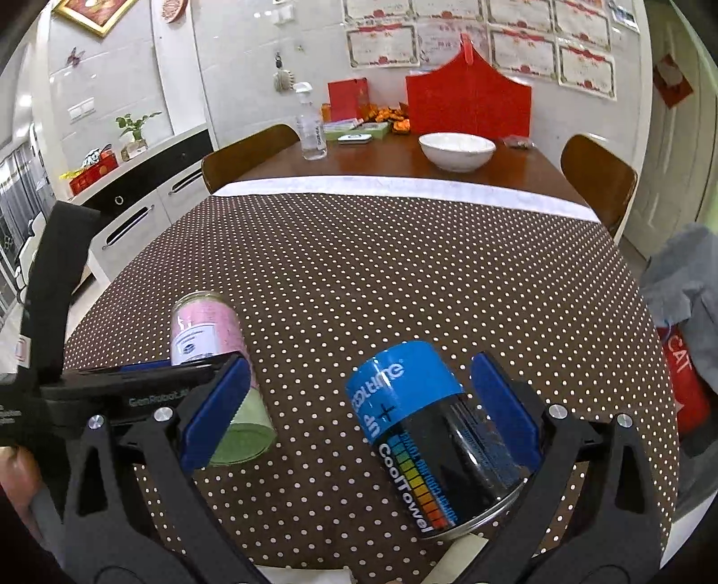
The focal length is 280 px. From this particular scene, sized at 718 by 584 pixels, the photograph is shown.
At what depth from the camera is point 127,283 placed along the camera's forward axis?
0.362 metres

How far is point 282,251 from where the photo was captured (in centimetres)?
36.7

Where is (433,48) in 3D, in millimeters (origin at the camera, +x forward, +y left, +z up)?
(753, -276, 862)

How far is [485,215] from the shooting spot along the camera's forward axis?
1.265ft

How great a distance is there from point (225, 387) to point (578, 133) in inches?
51.38

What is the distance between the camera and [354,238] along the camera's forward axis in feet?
1.210

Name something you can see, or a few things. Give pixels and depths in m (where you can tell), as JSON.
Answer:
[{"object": "clear bottle", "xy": [312, 130]}, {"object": "white bowl", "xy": [456, 151], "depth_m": 0.477}, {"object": "brown polka-dot tablecloth", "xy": [404, 270], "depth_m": 0.311}, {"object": "red bag", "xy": [467, 103], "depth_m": 0.713}]

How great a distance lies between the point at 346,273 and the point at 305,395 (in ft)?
0.492

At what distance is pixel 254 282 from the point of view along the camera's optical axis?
0.324 m

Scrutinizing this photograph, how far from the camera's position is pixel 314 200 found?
48.0cm

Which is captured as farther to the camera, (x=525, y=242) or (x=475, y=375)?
(x=525, y=242)

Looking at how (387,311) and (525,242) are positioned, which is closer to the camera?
(387,311)

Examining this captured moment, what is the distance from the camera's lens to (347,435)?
7.06 inches

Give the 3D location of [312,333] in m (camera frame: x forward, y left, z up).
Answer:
(0.255, 0.045, -0.053)

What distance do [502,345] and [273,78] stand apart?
1.350 metres

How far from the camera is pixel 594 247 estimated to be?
0.983ft

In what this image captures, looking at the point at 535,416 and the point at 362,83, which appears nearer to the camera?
the point at 535,416

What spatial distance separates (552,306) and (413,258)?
0.171 m
